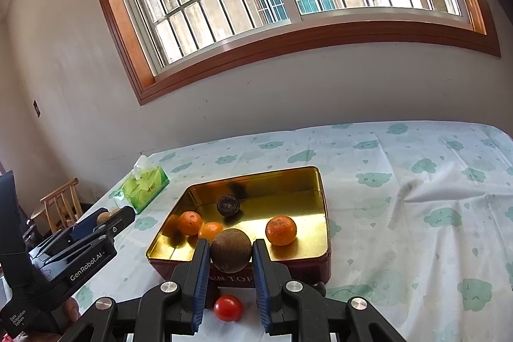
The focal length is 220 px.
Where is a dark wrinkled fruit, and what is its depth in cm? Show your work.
Pixel: (227, 205)
Edge pixels: (216, 206), (239, 206)
Apparent span = 239 − 216 = 23 px
Real span ≈ 3.8 cm
Distance = focal length × real span / apparent span = 220 × 3.8 / 23 = 36.3 cm
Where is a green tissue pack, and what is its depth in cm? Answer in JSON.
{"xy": [146, 180], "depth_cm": 52.0}
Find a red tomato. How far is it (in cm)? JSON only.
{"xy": [228, 309], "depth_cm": 20.5}
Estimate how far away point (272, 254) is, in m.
0.276
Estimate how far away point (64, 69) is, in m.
1.024
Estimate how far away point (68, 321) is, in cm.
12.7
